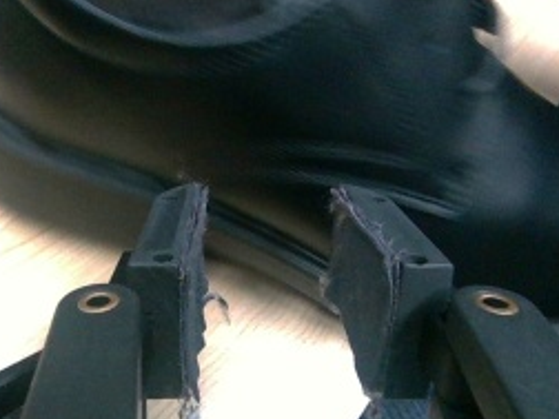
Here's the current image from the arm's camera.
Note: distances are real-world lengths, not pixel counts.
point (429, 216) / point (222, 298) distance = 3.0 inches.
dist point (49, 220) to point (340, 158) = 4.3 inches.
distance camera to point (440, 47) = 5.2 inches.
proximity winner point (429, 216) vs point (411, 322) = Point (411, 322).
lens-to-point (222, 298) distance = 6.6 inches.
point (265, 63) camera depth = 4.5 inches.
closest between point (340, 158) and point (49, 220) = Point (340, 158).
